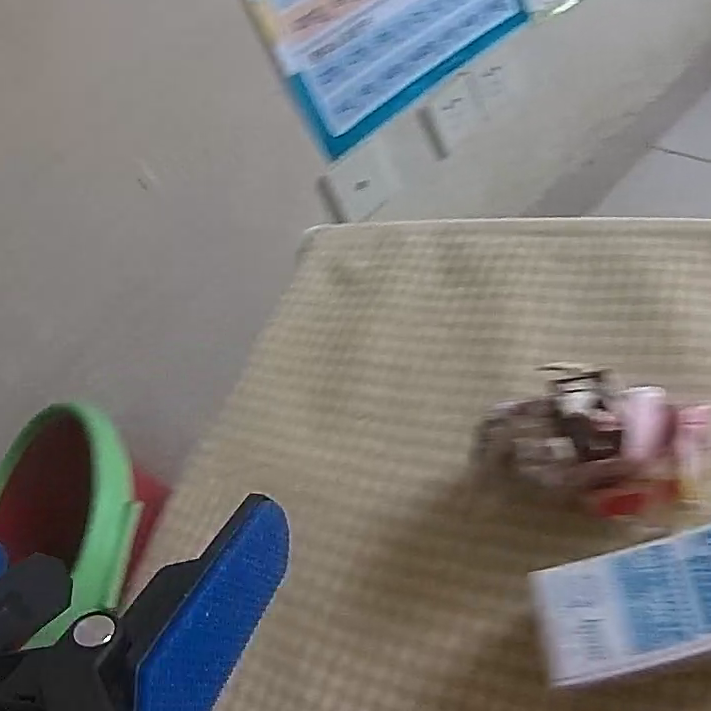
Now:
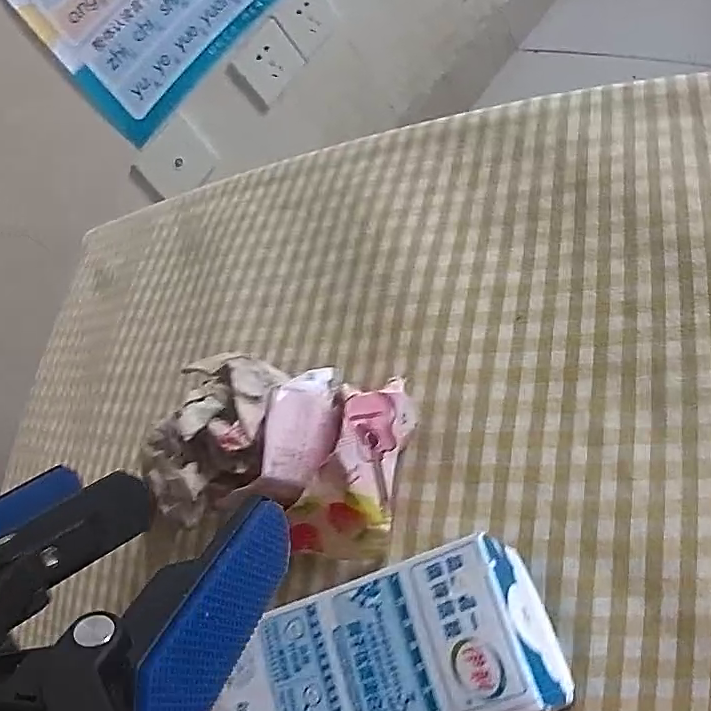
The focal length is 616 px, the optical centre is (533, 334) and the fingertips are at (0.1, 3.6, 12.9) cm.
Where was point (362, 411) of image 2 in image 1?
[690, 419]
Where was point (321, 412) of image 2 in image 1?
[661, 416]
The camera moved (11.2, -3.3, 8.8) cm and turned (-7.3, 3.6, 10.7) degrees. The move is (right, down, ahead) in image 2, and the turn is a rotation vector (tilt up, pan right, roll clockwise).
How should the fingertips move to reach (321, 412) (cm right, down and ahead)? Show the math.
Match in image 1: (661, 416)
Lens distortion: small
Without the rotation = (661, 416) rotated by (7.3, -3.6, -10.7) degrees = (626, 316)
Disparity in x = 626 - 321 = 305 px
Pixels from centre = 626 - 533 = 93 px
Depth = (focal length × move right - pixels from centre × move ahead) / disparity = (616 × 11.2 - 93 × 8.8) / 305 = (6899.2 - 818.4) / 305 = 6080.8 / 305 = 19.9 cm
Right of the camera ≈ -7.2 cm
Down from the camera ≈ 2.6 cm
From the fingertips = (right, down, depth) - fingertips = (-7.2, 2.6, 19.9) - (0.1, 3.6, 12.9) = (-7.3, -1.0, 7.0) cm
Between the fingers? no
